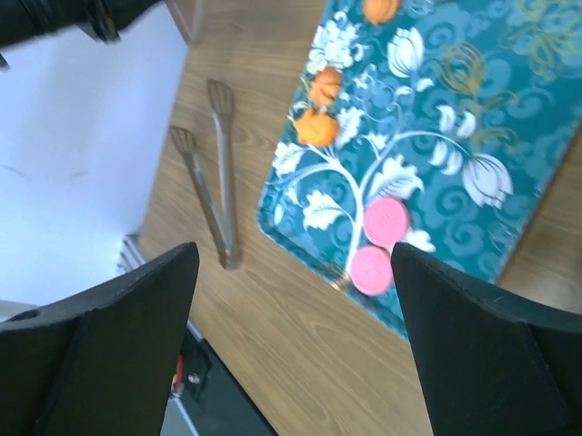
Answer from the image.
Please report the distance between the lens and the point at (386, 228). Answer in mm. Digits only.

314

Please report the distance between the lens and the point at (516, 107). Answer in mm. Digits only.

256

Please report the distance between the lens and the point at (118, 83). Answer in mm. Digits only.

635

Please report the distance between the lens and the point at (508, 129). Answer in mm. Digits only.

259

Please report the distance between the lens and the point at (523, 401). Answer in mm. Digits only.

67

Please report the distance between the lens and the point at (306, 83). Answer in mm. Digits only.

403

